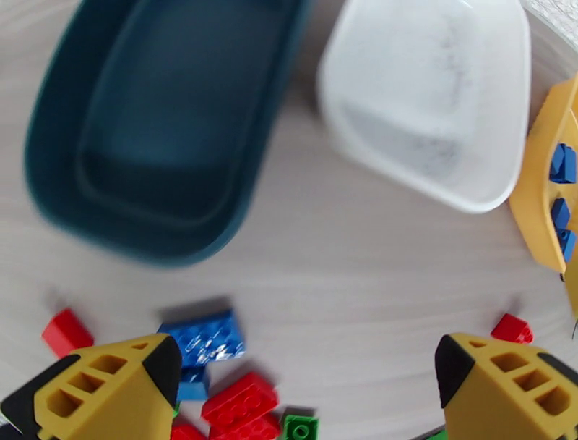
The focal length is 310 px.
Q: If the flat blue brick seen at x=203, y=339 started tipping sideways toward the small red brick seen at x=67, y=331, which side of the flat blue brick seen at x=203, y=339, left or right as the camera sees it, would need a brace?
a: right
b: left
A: b
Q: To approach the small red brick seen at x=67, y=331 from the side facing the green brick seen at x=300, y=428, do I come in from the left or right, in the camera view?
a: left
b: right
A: b
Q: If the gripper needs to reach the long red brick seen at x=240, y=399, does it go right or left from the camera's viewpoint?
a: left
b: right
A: a
